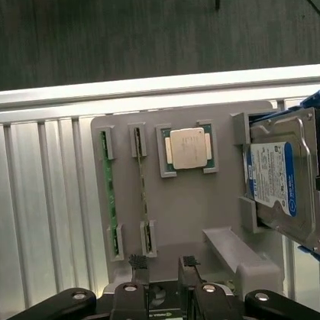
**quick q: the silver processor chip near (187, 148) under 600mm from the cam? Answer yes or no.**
Yes.

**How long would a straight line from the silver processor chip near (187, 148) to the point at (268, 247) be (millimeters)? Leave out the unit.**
153

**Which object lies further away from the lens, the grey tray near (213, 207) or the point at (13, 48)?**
point at (13, 48)

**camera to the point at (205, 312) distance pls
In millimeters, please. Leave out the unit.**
89

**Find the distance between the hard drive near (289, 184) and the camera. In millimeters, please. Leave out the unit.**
238

